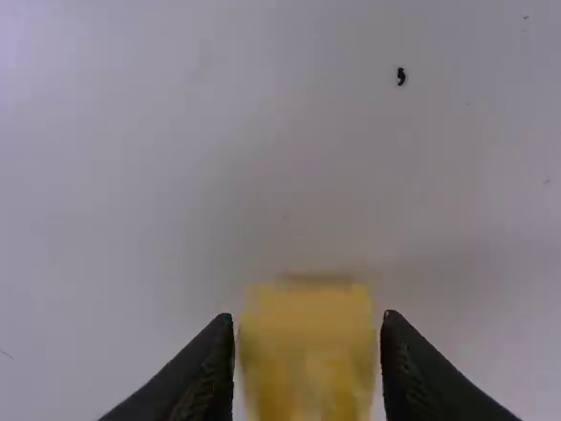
Relative to the camera, the blurred yellow block seen at [308, 353] sits at a depth of 8.0 cm.
